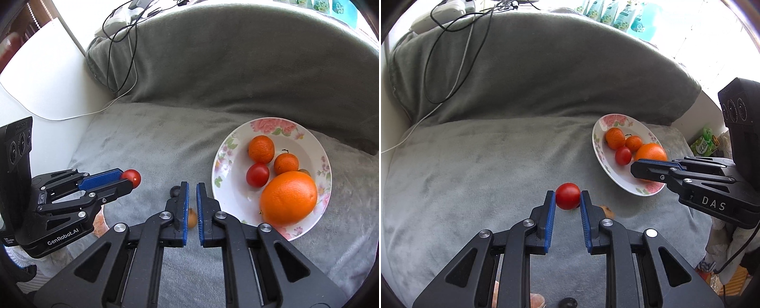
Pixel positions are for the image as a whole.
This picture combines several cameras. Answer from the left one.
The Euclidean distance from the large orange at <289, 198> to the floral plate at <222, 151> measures 0.11 m.
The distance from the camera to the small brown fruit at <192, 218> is 0.18 m.
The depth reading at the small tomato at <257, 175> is 0.17 m.
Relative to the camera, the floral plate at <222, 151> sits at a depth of 0.20 m.
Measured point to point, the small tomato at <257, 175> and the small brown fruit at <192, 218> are 0.10 m apart.
